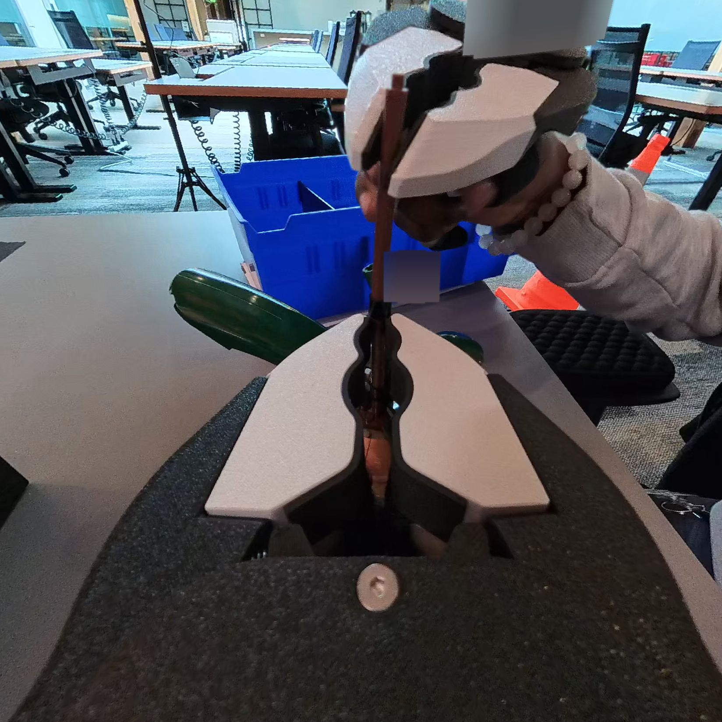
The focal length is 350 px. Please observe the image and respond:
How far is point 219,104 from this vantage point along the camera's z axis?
4.526 feet

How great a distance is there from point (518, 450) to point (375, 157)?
0.085 m

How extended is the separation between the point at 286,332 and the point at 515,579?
0.375 ft

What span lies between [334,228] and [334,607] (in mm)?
263

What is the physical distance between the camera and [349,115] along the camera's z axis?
100mm

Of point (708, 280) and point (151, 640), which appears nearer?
point (151, 640)

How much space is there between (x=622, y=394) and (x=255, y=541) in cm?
41.9

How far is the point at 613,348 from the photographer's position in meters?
0.379

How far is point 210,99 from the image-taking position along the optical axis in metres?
1.381

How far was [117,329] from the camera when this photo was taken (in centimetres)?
34.4

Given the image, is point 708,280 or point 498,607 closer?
point 498,607

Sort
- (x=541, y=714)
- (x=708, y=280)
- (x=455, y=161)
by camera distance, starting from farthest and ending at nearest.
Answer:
(x=708, y=280) > (x=455, y=161) > (x=541, y=714)

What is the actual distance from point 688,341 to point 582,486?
190.6cm

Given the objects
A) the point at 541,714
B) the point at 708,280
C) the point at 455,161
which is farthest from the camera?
the point at 708,280

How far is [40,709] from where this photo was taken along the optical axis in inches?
1.87

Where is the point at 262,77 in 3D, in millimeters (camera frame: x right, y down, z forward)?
(-443, -1307, 1563)

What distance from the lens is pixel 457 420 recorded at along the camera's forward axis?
81mm

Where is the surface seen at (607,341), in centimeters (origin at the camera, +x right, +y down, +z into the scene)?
(28.6, -2.6, 39.1)

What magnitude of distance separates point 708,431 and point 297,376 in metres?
0.532

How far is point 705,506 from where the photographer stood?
0.306m

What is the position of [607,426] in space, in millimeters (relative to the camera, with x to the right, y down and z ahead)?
(803, 203, 1114)

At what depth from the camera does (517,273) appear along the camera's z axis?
5.957 ft

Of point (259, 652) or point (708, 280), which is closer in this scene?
point (259, 652)
